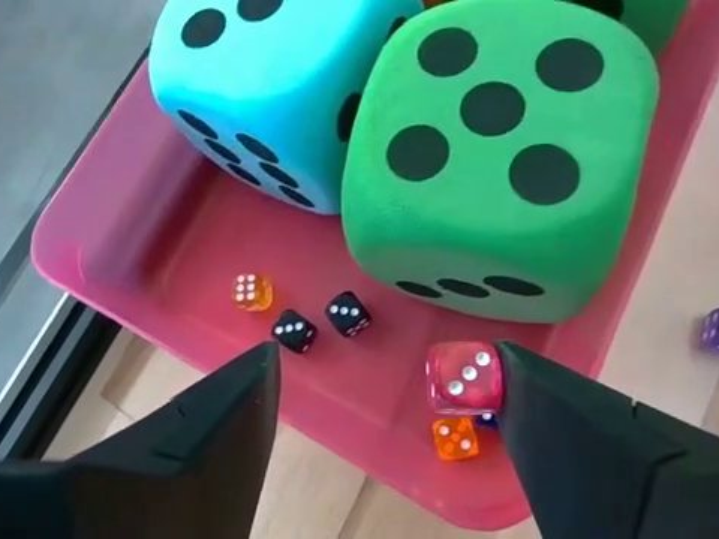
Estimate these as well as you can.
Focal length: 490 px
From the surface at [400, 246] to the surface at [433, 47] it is 5.8 centimeters.
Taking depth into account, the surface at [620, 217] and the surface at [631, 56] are 4.4 centimeters apart.
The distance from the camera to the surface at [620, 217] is 11.9 centimeters.
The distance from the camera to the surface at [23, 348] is 122.8 centimeters.
